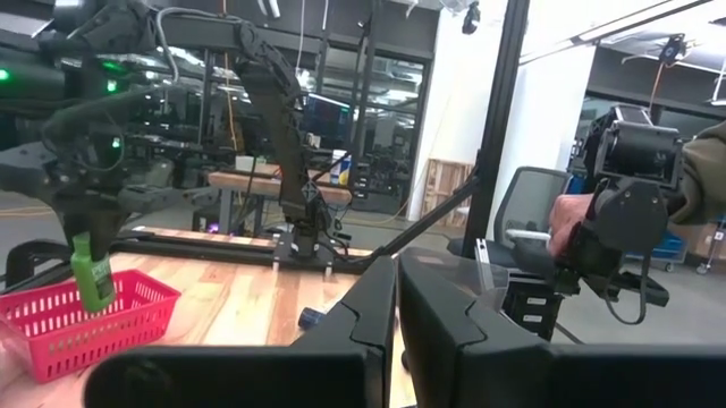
Ignoring horizontal offset, is the basket seen at (59, 338) down or up from the short green bottle in the frame? Answer: Down.
Which side of the short green bottle are the jaws on in the picture, left or right? Answer: Right.
Toward which side edge of the image should the basket seen at (59, 338) be moved to line up with the gripper? Answer: Right.
